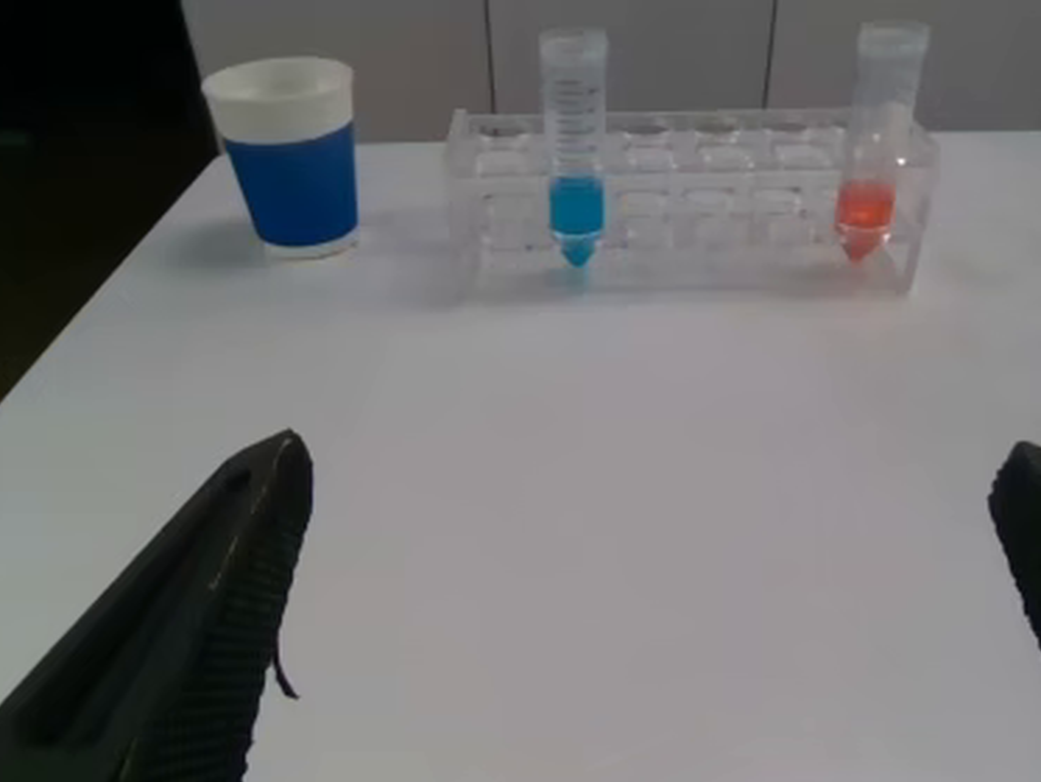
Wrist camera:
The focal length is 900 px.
A gripper closing on the white-and-blue paper cup at x=283, y=99 needs an opening of about 6.6 cm.
The longest side of the white-and-blue paper cup at x=283, y=99 is approximately 10.6 cm.
The camera's distance to the white-and-blue paper cup at x=283, y=99 comes out to 45.1 cm.
